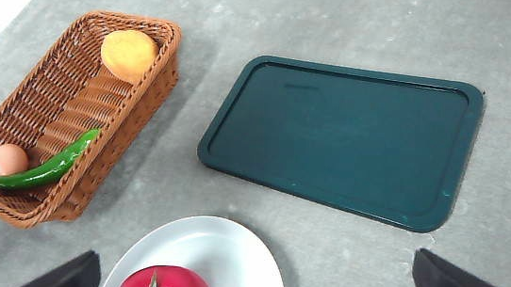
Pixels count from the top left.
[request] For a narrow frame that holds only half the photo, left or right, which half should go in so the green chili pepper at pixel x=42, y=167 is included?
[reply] left
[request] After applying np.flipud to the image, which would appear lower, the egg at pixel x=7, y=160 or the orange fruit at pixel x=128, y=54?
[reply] the orange fruit
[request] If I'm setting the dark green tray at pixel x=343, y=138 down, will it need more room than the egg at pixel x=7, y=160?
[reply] yes
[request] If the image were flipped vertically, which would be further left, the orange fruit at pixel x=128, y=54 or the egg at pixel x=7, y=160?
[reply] the egg
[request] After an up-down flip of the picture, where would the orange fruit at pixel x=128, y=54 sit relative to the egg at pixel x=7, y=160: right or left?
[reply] right
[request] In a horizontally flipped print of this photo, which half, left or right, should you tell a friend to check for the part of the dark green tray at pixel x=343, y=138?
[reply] left
